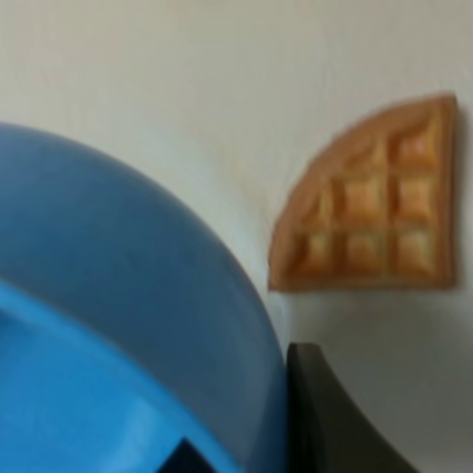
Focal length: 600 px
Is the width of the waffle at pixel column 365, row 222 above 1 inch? yes
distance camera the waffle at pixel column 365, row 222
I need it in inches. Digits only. 10.1
